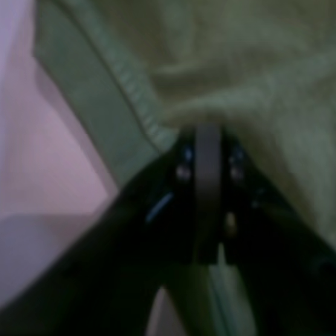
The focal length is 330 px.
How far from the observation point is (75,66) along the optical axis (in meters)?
0.129

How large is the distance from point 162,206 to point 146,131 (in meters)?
0.048

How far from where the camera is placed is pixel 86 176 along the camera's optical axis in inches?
5.28

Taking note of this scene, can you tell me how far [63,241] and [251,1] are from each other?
121 millimetres

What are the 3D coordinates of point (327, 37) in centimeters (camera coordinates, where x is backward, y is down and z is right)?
(-12.6, -5.3, 6.5)

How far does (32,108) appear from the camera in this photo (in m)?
0.135

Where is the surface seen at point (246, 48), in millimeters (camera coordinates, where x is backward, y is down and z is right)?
(-127, -48, 31)

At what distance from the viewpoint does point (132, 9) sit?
0.128 metres

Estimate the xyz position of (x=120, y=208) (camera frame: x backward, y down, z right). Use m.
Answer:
(-0.080, 0.009, -0.011)

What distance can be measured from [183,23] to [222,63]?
0.022 metres

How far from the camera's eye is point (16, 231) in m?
0.138

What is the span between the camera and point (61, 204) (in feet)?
0.444

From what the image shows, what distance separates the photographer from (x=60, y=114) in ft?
0.440

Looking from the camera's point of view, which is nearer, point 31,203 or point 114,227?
point 114,227

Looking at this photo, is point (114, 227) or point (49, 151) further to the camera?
point (49, 151)

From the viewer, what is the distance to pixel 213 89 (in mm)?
128

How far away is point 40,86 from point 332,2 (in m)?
0.122

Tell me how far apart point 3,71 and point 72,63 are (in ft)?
0.094

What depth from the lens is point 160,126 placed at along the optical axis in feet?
0.416

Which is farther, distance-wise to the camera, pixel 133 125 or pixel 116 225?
pixel 133 125
